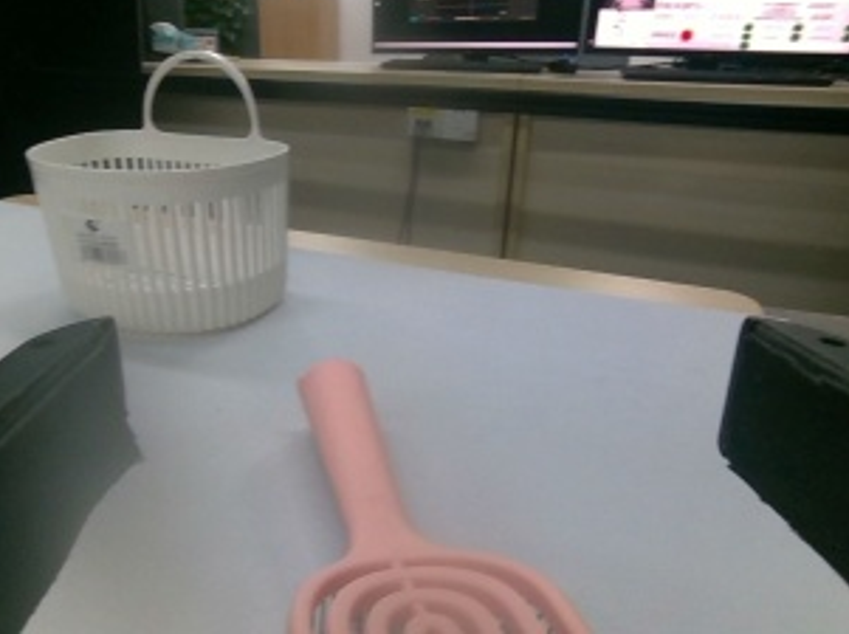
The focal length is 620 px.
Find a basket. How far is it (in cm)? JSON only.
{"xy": [162, 235], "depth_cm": 33.1}
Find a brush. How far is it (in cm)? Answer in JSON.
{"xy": [356, 466], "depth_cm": 21.7}
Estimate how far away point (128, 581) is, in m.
0.20
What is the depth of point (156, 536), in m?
0.22
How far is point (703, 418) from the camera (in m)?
0.28
